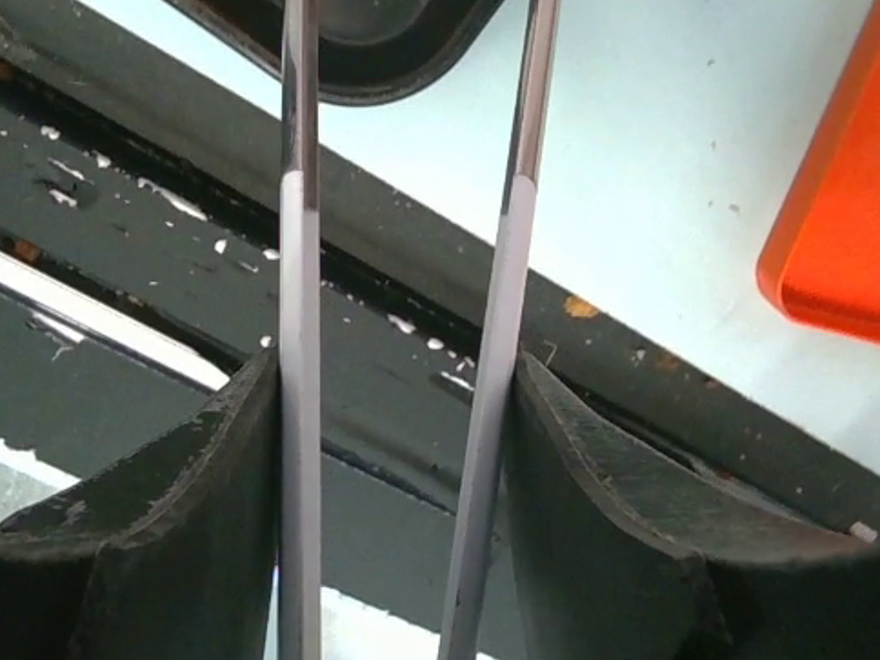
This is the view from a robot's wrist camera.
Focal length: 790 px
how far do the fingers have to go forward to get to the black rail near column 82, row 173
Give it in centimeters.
10.7 cm
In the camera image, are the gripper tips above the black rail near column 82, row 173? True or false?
false
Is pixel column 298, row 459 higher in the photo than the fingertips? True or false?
false
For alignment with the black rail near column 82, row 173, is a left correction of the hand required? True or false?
true
